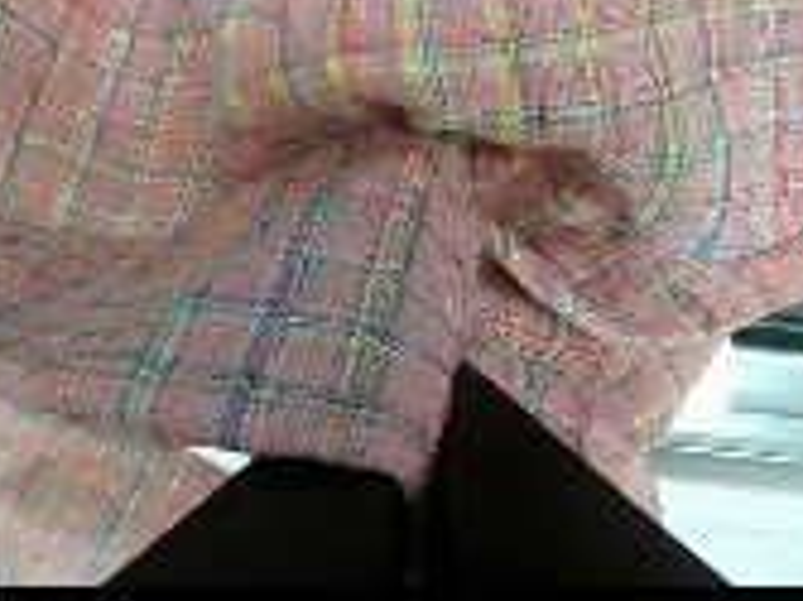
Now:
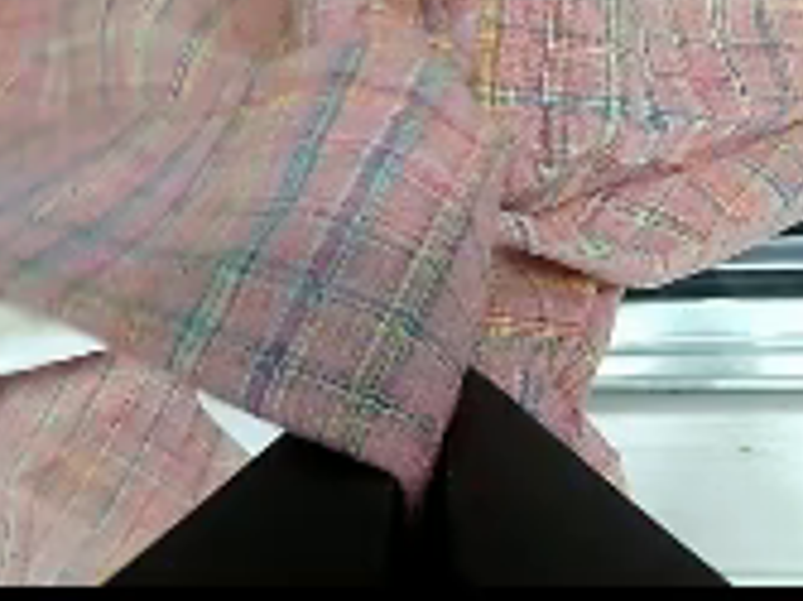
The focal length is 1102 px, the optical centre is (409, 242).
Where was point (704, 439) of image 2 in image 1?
out of view
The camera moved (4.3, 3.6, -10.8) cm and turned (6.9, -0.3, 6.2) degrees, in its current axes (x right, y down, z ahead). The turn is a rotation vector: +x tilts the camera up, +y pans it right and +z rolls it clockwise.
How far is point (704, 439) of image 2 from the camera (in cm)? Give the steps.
Same point in image 1: out of view, so can't triangulate
Depth by eye ≈ 44.5 cm
